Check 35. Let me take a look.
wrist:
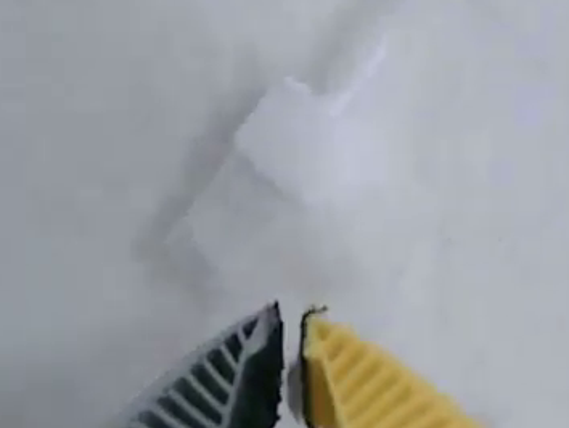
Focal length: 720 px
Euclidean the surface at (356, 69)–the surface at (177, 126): 40 millimeters
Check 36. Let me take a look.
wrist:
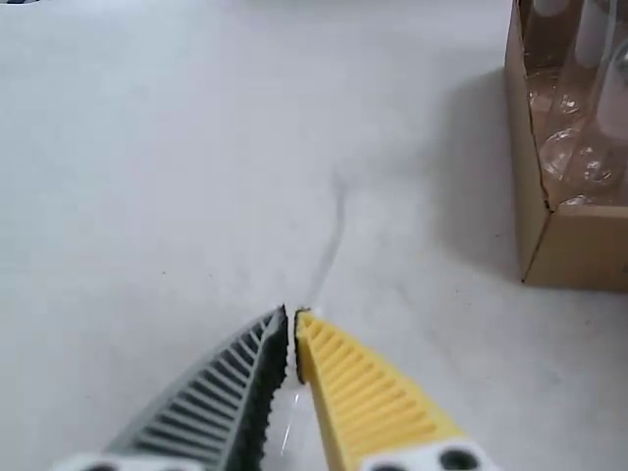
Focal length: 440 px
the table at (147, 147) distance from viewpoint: 306 millimeters
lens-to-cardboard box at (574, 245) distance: 169 millimeters
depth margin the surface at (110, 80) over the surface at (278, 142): 79 millimeters
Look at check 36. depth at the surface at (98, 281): 246 millimeters
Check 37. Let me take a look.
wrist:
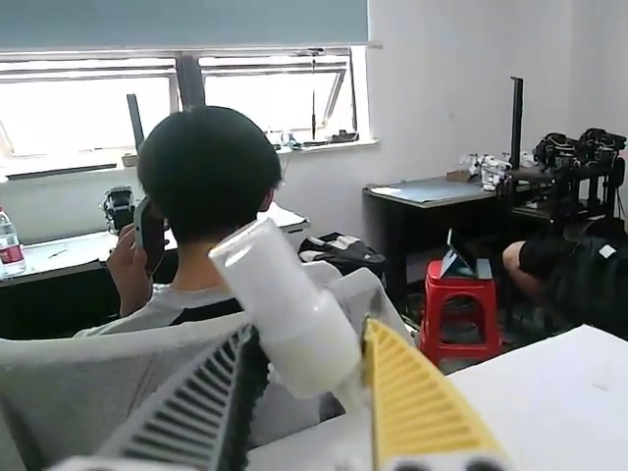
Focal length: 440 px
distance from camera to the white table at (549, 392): 588 millimeters
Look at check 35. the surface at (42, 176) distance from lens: 163 millimeters
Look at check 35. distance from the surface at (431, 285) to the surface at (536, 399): 32 millimeters
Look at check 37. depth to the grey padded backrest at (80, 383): 497 millimeters
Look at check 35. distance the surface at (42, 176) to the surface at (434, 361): 93 millimeters
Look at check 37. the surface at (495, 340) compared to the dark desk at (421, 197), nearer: the surface at (495, 340)
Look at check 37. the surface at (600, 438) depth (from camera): 501 millimeters
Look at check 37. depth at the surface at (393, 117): 2414 millimeters
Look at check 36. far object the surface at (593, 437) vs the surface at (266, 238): the surface at (266, 238)
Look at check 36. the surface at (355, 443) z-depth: 86 millimeters
